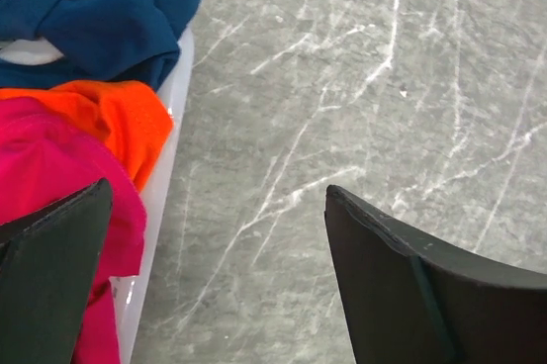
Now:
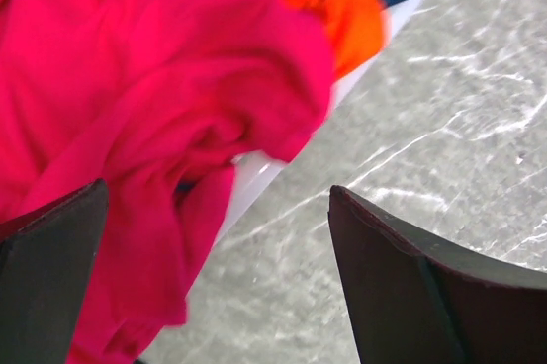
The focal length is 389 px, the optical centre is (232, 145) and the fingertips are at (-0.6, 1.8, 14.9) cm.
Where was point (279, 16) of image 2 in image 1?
[56, 158]
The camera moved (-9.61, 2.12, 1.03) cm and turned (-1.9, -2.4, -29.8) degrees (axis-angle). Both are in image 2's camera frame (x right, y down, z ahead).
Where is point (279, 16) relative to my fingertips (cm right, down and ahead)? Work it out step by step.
In image 1: (56, 158)
Lens distortion: small
With the camera's turn undone = (56, 158) rotated by (1.9, 2.4, 29.8) degrees = (94, 62)
Parallax in x = 94 - 279 = -185 px
Pixels from centre = 94 - 232 = -138 px
Depth = (focal length · move right - pixels from centre · move ahead) / parallax = (389 · (-9.61) - (-138) · 1.03) / (-185) = (-3738.29 - (-142.14)) / (-185) = -3596.15 / (-185) = 19.4 cm
Right of the camera = (x - centre x) · depth / focal length = (279 - 232) · 19.4 / 389 = 2.3 cm
Down from the camera = (y - centre y) · depth / focal length = (16 - 145) · 19.4 / 389 = -6.4 cm
Offset = (right, down, depth) - fingertips = (2.3, -6.4, 19.4) - (-0.6, 1.8, 14.9) = (2.9, -8.2, 4.5) cm
Would closing now pinch that exact spot? no
